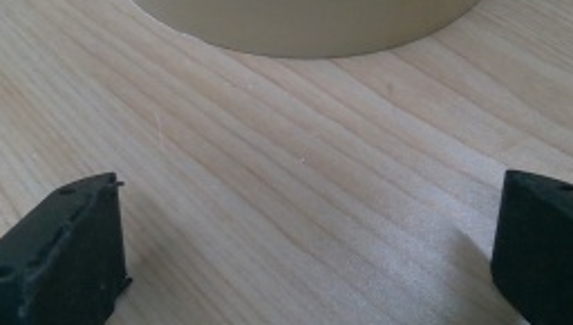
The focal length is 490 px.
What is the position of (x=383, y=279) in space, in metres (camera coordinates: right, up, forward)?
(0.020, -0.024, 0.102)

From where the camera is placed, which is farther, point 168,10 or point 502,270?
point 168,10

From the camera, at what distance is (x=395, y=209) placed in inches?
4.33

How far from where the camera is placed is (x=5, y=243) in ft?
0.20

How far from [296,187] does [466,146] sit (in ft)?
0.14

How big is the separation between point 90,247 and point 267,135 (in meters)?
0.06

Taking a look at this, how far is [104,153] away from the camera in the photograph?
11.5 cm

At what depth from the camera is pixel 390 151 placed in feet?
0.39

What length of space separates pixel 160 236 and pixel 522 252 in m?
0.07

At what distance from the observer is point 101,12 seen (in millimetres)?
137

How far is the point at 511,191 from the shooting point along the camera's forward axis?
0.08 m

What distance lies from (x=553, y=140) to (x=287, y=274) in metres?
0.07

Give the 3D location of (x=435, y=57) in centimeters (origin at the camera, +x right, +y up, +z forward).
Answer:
(4.0, 2.8, 13.2)

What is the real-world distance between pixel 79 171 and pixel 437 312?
3.35 inches

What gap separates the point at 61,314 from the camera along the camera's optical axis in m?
0.06

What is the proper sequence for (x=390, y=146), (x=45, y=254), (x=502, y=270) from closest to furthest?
(x=45, y=254)
(x=502, y=270)
(x=390, y=146)

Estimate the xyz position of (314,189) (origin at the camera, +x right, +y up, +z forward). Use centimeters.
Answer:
(0.6, -0.6, 11.2)

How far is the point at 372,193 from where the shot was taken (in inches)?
4.40

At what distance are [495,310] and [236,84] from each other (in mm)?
79

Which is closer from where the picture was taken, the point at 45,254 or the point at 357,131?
the point at 45,254

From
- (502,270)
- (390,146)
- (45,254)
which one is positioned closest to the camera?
(45,254)

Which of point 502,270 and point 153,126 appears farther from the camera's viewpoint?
point 153,126

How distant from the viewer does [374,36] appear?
0.13m
